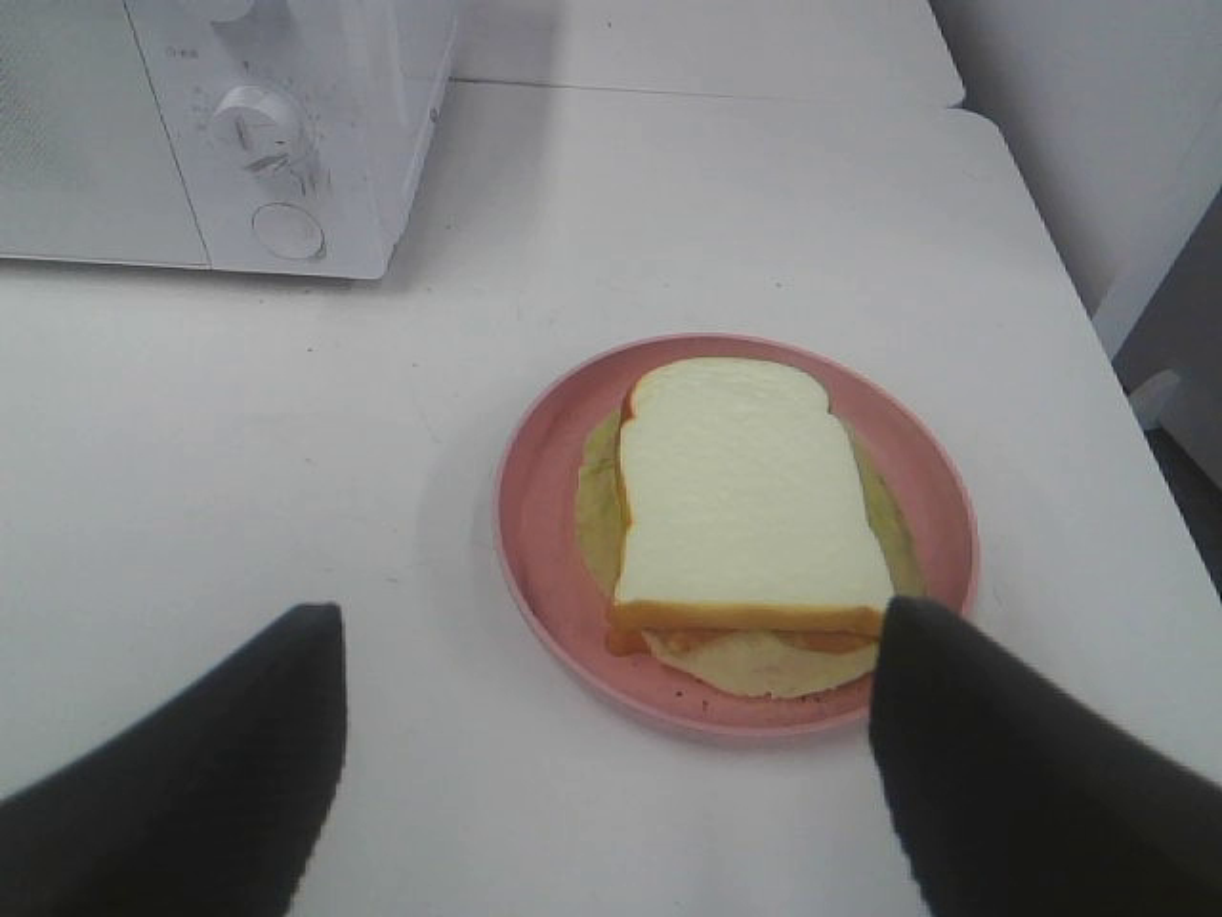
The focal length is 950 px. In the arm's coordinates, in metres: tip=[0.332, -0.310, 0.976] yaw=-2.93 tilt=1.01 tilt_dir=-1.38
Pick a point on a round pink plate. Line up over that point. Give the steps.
Round pink plate: at (537, 518)
Going straight down, the gripper lands: below the image
Offset right in the image ≈ -0.015 m
Offset up in the image ≈ 0.179 m
Image right, in the arm's axes = (cos(yaw), sin(yaw)) = (cos(-2.93), sin(-2.93)) = (-0.978, -0.210)
Image up, in the arm's axes = (-sin(yaw), cos(yaw)) = (0.210, -0.978)
Move = offset right × image right + offset up × image up = -0.015 × (-0.978, -0.210) + 0.179 × (0.210, -0.978) = (0.052, -0.172) m
New position = tip + move = (0.332, -0.310) + (0.052, -0.172) = (0.384, -0.482) m
Length of the move = √(0.052² + (-0.172)²) = 0.180 m
Lined up before the move (within 0.02 m)? 0.180 ≥ 0.02, so no
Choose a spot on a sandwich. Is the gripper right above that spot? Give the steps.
Sandwich: at (749, 505)
Going straight down, the gripper lands: below the image
Offset right in the image ≈ 0.071 m
Offset up in the image ≈ 0.160 m
Image right, in the arm's axes = (cos(yaw), sin(yaw)) = (cos(-2.93), sin(-2.93)) = (-0.978, -0.210)
Image up, in the arm's axes = (-sin(yaw), cos(yaw)) = (0.210, -0.978)
Move = offset right × image right + offset up × image up = 0.071 × (-0.978, -0.210) + 0.160 × (0.210, -0.978) = (-0.036, -0.171) m
New position = tip + move = (0.332, -0.310) + (-0.036, -0.171) = (0.296, -0.481) m
Length of the move = √((-0.036)² + (-0.171)²) = 0.175 m
Lined up (within 0.02 m)? 0.175 ≥ 0.02, so no
